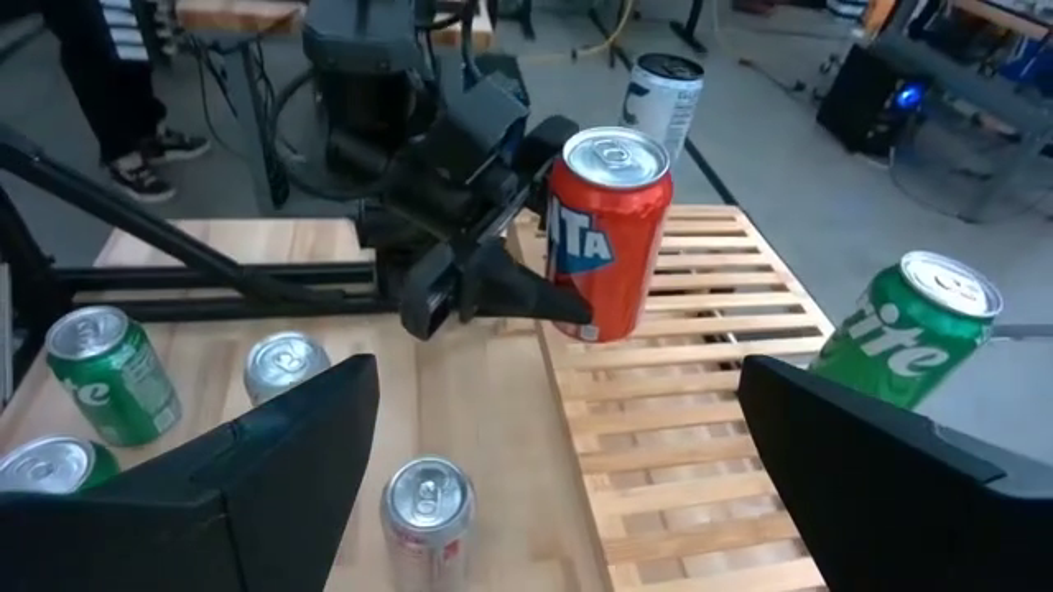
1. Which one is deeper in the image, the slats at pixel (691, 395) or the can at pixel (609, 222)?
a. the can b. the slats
b
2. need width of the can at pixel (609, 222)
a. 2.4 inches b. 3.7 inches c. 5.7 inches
a
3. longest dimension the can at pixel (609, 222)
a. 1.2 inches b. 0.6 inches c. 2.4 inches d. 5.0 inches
d
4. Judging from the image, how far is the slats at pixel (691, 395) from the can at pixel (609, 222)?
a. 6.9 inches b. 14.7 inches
a
